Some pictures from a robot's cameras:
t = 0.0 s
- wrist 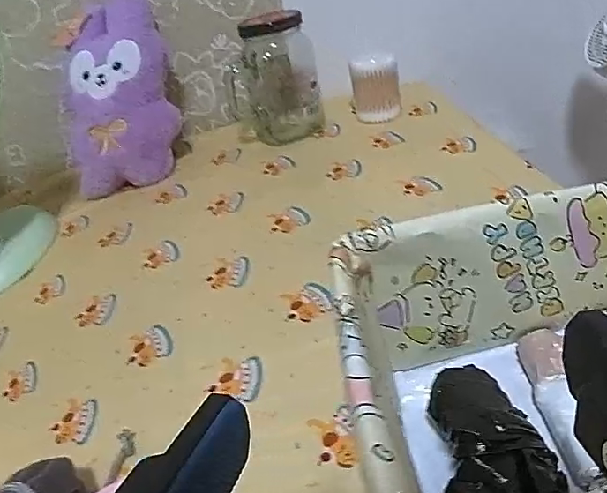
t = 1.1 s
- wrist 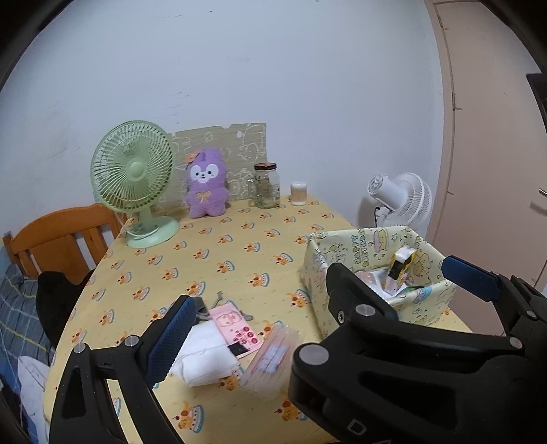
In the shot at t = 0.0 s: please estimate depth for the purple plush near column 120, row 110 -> 56.5 cm.
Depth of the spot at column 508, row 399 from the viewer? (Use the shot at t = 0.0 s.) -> 23.4 cm.
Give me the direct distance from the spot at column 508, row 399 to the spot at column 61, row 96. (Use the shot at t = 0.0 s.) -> 63.9 cm.
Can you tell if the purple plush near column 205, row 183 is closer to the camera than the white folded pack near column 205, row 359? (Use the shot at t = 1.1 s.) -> Nope.
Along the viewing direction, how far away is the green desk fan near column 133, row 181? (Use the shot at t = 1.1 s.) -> 37.1 cm.
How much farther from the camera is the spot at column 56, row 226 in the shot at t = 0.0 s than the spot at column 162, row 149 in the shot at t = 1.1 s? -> 16.6 cm.
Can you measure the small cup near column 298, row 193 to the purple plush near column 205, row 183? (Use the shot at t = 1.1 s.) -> 30.0 cm.
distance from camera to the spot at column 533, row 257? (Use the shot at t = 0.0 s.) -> 24.8 cm.
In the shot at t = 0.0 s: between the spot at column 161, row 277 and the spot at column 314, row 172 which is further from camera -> The spot at column 314, row 172.
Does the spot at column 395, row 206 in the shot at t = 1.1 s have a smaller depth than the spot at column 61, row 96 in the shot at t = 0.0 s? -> Nope.
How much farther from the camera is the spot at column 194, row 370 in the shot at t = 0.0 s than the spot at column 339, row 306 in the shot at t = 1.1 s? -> 26.3 cm.
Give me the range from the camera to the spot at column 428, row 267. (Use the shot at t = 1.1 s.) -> 26.9 cm.
